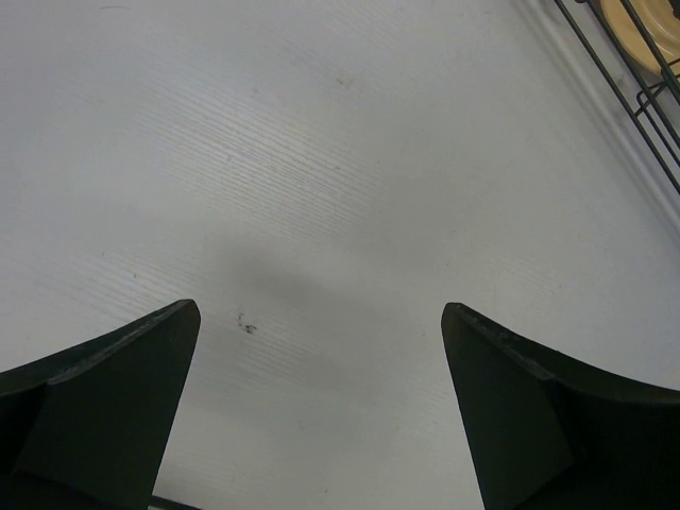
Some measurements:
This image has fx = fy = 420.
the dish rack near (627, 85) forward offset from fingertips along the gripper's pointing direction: 23.5 cm
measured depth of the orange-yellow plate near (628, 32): 30.6 cm
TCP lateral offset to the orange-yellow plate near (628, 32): right: 22.3 cm
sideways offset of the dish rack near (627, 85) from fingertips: right: 23.7 cm
